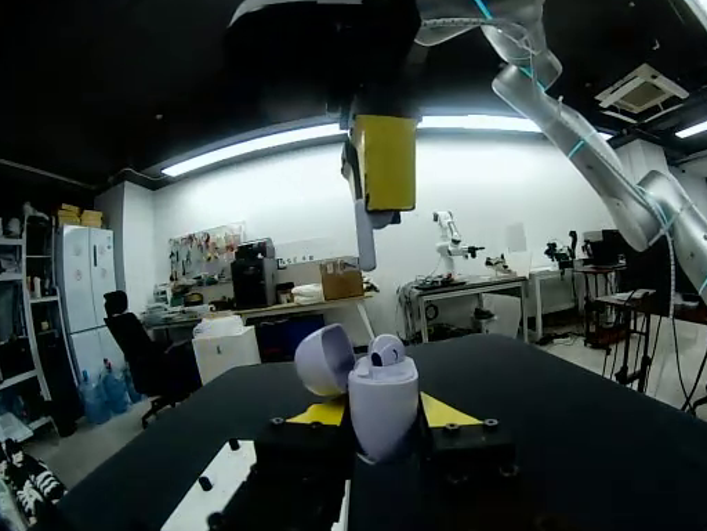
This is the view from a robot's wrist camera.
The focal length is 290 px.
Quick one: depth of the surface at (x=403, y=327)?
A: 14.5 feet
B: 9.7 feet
B
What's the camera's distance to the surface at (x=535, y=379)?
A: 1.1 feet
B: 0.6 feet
A
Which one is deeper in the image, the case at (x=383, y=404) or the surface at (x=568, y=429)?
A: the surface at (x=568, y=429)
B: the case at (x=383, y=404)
A
